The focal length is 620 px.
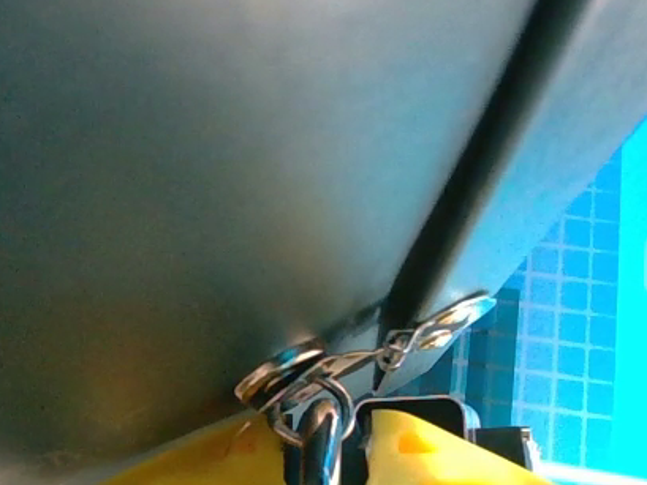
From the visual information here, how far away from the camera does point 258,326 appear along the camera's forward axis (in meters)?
0.07

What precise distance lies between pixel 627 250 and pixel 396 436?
72.6cm

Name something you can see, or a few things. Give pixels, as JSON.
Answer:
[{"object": "wire hasp", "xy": [421, 337]}]

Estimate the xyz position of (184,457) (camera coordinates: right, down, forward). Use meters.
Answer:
(-0.017, 0.026, 0.076)

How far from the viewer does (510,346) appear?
70.4cm

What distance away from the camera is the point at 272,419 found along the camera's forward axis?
0.07 meters

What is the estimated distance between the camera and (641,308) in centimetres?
70.1

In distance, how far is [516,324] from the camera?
709mm

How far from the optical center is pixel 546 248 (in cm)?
72.7

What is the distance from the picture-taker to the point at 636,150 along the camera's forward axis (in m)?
0.75

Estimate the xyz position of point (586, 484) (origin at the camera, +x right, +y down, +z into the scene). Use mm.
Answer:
(279, 257, 661)

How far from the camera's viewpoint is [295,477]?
2.83 inches
